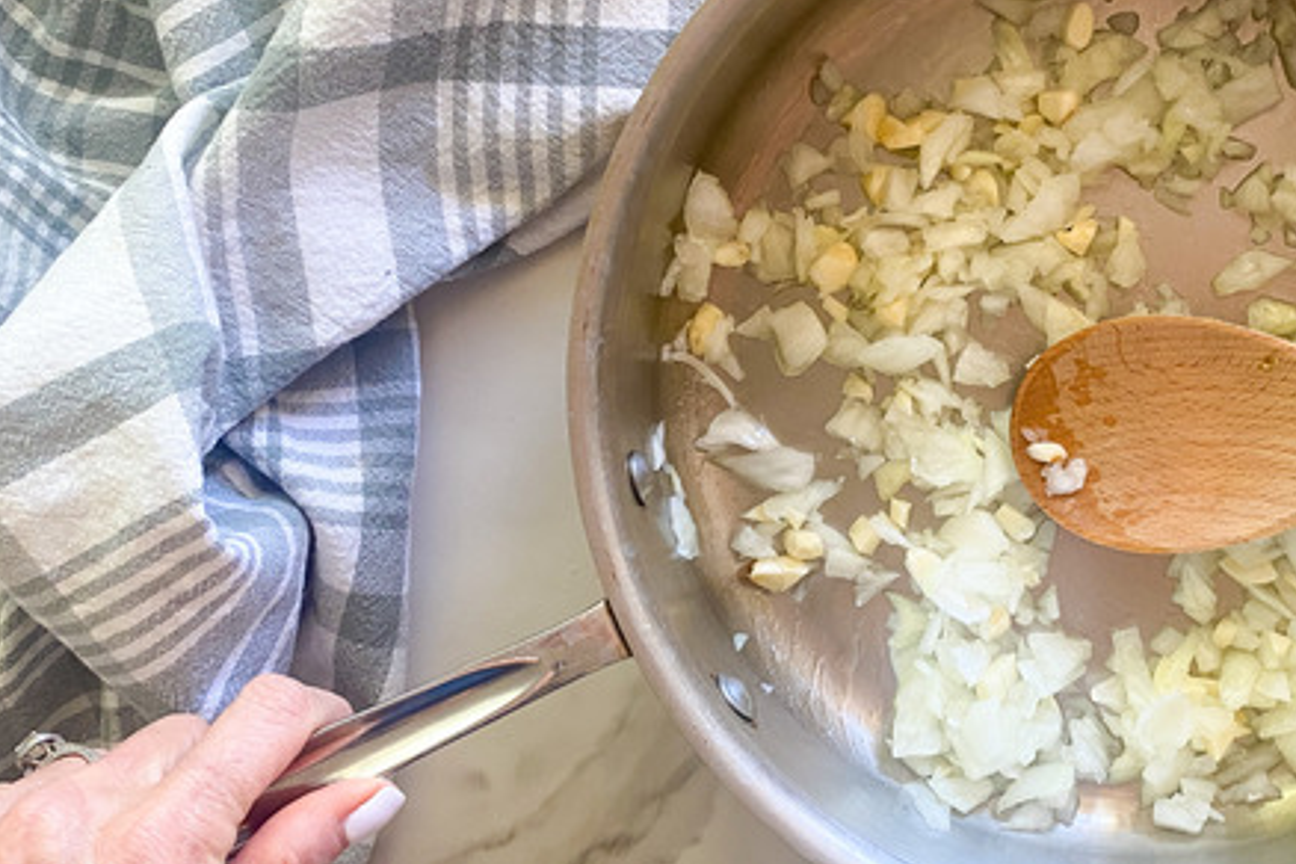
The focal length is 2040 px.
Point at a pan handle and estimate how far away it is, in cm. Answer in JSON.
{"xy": [448, 708], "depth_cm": 43.4}
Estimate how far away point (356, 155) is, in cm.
48.8
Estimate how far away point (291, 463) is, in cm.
48.7
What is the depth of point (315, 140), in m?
0.48
